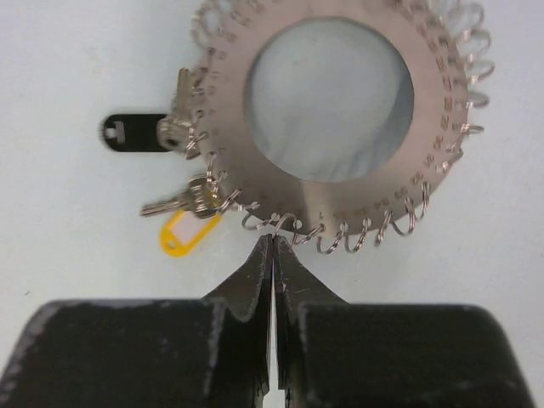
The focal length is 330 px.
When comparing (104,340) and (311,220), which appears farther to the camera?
(311,220)

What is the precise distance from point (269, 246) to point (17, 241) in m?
0.18

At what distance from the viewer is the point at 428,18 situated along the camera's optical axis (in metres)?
0.17

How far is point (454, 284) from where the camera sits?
0.20 m

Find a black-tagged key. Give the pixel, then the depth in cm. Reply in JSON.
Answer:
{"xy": [134, 133], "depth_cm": 19.2}

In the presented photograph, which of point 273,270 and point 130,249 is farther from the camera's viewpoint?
point 130,249

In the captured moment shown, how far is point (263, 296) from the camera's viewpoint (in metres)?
0.08

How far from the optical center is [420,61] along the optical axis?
0.565 ft

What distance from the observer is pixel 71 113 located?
196 mm

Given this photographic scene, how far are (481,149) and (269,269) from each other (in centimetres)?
15.1

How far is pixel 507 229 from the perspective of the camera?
191 millimetres

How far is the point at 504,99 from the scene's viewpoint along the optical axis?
180 millimetres

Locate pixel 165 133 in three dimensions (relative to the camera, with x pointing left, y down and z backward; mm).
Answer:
(63, -42, -190)

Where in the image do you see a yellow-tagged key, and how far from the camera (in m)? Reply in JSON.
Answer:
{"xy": [189, 232], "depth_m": 0.203}

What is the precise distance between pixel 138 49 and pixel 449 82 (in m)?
0.17

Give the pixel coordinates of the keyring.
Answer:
[433,144]

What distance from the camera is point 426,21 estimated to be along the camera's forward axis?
170mm

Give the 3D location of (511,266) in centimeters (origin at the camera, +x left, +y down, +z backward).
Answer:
(-13.9, 3.6, -19.4)

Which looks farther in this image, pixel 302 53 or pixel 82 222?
pixel 82 222

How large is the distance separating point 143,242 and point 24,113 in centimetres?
10.5
